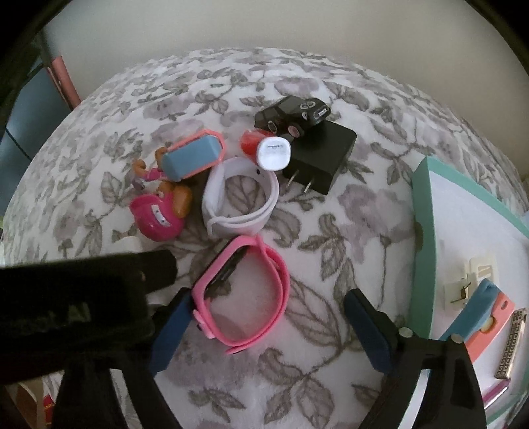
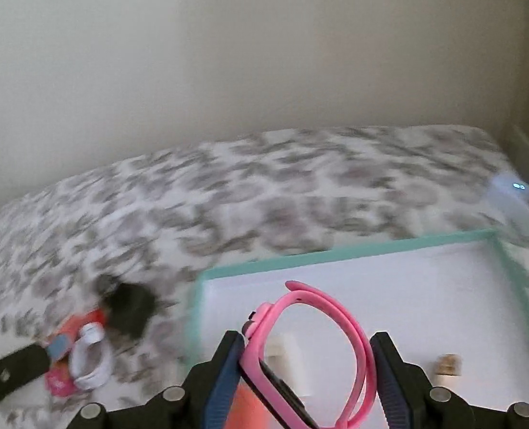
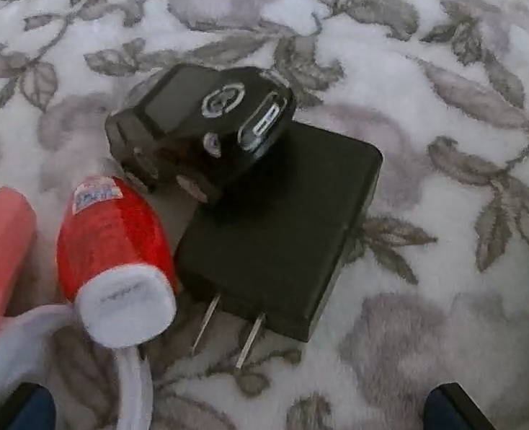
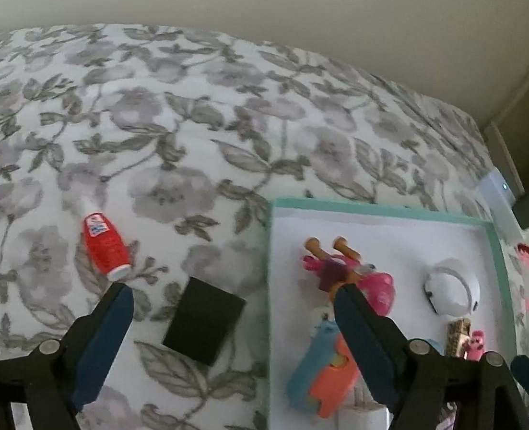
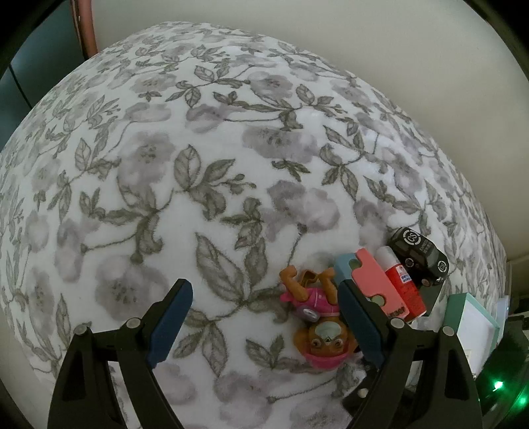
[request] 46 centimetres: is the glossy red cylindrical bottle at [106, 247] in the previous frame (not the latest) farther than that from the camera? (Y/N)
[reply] N
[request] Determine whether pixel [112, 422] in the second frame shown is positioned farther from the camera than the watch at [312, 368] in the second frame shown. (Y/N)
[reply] N
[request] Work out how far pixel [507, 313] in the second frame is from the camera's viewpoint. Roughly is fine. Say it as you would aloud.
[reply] nineteen centimetres
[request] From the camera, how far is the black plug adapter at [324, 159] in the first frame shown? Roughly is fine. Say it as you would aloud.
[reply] thirteen centimetres
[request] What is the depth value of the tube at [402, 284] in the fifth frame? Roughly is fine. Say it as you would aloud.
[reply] fourteen centimetres
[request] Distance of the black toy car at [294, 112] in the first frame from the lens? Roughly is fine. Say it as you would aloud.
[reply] twelve centimetres
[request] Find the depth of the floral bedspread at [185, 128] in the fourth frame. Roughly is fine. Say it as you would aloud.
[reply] twenty-eight centimetres
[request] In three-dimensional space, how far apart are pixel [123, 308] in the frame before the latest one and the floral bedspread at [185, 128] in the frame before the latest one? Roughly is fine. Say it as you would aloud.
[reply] twenty-two centimetres
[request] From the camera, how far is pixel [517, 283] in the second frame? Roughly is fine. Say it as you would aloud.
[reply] nineteen centimetres
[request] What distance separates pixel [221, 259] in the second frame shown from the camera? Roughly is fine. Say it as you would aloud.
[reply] thirty-one centimetres
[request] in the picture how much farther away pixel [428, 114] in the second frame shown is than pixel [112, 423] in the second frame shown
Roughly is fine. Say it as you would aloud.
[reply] thirty-eight centimetres
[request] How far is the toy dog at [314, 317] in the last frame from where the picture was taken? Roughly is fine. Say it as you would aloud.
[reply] twelve centimetres
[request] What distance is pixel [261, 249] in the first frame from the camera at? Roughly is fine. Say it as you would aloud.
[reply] twelve centimetres
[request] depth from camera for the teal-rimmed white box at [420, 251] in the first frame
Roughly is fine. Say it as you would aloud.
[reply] eleven centimetres
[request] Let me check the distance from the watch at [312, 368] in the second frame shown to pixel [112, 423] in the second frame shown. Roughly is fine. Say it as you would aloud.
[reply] eighteen centimetres
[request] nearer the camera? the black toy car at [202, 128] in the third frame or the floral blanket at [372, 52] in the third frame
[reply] the black toy car
